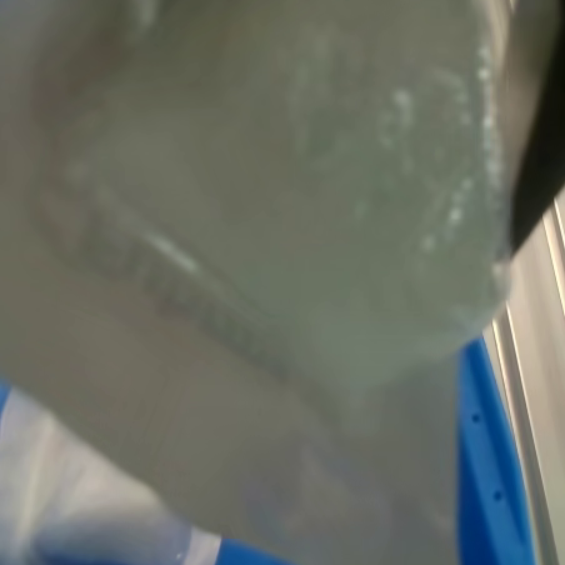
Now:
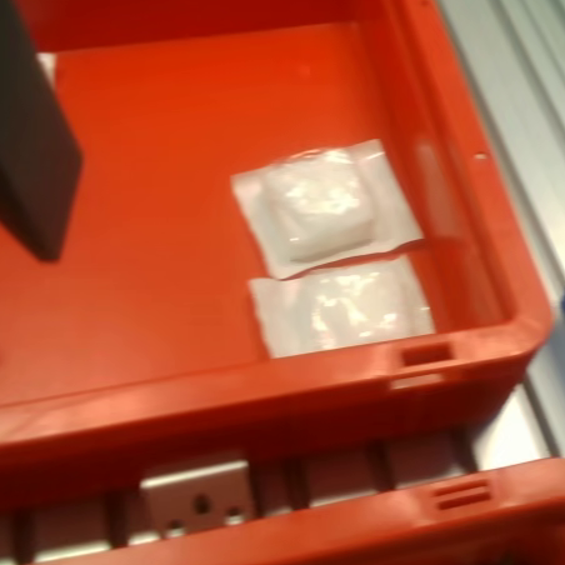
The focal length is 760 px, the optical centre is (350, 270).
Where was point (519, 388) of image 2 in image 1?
out of view
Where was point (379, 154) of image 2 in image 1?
out of view
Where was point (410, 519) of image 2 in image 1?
out of view
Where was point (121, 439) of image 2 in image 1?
out of view
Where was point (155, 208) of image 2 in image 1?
out of view
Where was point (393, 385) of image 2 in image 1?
out of view
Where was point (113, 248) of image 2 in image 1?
out of view
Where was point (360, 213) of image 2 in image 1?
out of view
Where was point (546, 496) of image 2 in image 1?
out of view
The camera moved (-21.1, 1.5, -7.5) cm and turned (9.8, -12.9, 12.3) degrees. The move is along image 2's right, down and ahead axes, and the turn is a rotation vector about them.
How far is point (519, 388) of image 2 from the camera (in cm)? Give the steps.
In image 1: out of view, so can't triangulate
Depth by eye: about 37.7 cm
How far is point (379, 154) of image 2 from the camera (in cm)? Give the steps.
In image 1: out of view, so can't triangulate
Depth by eye: about 43.4 cm
